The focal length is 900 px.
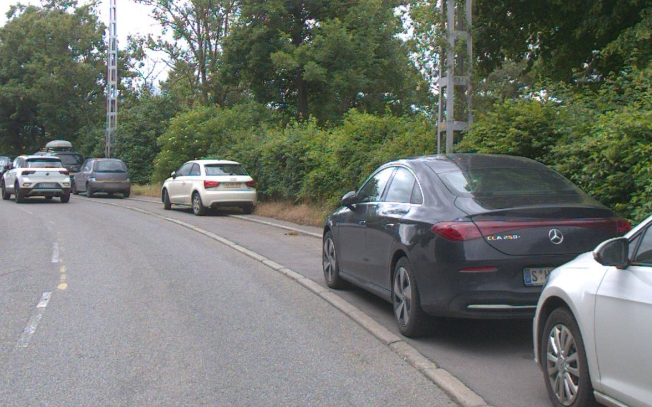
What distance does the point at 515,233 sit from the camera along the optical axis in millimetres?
6800

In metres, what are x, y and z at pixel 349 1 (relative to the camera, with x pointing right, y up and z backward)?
(0.77, 6.29, -29.13)

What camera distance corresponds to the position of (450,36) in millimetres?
13599

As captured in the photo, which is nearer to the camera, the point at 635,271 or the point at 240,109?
the point at 635,271

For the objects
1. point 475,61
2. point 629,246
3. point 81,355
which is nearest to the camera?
point 629,246

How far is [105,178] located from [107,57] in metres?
10.1

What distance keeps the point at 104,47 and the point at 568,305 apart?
42282 millimetres

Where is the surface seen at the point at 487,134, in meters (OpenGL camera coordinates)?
(2.22, 0.91, -12.54)

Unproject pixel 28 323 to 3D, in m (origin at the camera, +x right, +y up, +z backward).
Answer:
(-2.77, -1.07, -8.25)

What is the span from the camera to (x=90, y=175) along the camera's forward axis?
33.2 metres

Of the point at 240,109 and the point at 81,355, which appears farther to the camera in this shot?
the point at 240,109

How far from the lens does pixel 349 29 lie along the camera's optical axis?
29.6m

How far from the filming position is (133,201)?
3072 cm

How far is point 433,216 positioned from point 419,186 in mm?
673

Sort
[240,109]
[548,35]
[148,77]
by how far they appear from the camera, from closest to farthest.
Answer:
[548,35] → [240,109] → [148,77]

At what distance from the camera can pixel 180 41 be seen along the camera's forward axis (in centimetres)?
4924

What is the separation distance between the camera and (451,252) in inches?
276

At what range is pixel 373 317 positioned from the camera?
855 centimetres

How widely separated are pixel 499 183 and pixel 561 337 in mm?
2149

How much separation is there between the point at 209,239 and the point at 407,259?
9710 mm

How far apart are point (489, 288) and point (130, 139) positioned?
3203 centimetres

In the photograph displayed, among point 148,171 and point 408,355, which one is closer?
point 408,355

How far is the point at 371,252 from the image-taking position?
28.6 feet
